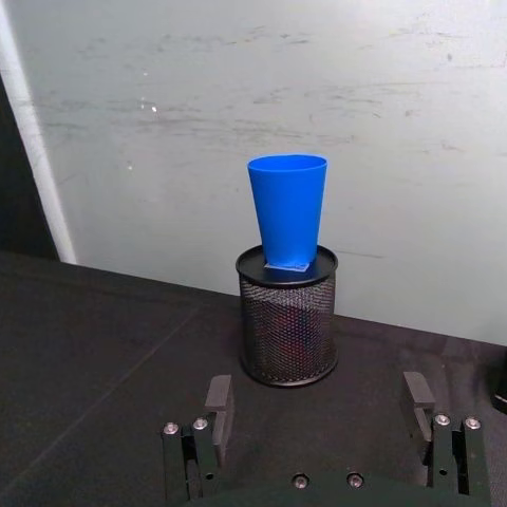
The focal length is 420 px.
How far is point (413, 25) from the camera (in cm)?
53.6
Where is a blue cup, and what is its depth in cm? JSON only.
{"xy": [288, 182], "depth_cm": 30.2}
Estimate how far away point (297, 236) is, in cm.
32.6
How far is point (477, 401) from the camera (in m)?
0.32
